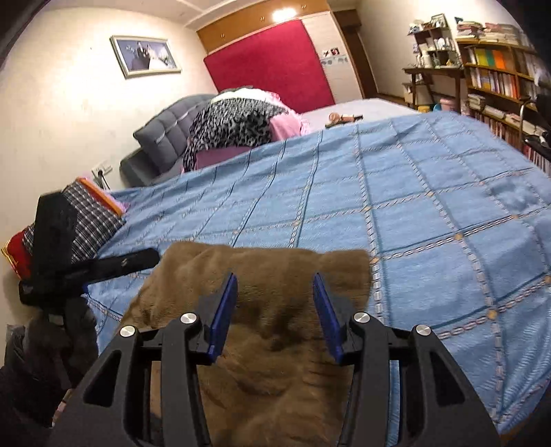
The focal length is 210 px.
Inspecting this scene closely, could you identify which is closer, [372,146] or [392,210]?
[392,210]

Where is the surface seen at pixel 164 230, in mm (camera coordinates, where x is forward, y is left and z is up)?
(587, 332, -17)

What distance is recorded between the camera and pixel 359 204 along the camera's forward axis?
1.217 ft

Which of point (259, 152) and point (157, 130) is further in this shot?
point (157, 130)

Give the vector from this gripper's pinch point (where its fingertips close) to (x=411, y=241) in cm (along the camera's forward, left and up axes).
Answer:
(12.4, -19.2, 1.3)

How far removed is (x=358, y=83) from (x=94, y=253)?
4197 mm

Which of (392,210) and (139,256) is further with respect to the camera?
(392,210)

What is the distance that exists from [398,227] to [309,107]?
3376 mm

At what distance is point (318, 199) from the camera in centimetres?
43.8

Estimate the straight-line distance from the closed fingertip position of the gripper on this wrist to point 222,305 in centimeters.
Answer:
4.7

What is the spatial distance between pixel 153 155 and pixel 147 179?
188mm

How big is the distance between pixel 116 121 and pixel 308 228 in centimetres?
174.8

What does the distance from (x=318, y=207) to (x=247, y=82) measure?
351.4cm

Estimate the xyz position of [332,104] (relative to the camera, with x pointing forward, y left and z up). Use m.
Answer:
(2.969, -0.967, 1.984)

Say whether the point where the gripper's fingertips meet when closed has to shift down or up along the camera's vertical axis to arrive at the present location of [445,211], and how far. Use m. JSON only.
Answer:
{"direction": "up", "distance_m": 0.059}

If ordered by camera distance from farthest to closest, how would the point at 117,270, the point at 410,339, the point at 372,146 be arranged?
the point at 372,146 → the point at 117,270 → the point at 410,339

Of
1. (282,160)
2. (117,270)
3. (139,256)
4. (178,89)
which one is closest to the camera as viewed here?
(117,270)

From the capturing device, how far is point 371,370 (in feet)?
0.155

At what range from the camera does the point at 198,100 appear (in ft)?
6.656

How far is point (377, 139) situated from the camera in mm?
540

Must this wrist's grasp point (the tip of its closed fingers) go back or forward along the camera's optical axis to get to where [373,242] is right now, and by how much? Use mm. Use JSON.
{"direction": "forward", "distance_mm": 157}

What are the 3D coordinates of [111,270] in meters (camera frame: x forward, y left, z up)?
(0.140, 0.140, -0.039)

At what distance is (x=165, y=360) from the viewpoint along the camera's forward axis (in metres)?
0.051

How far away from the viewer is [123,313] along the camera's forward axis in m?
0.317

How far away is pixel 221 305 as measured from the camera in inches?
3.51

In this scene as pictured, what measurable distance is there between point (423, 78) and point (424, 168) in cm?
335.7

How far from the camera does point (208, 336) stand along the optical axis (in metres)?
0.070
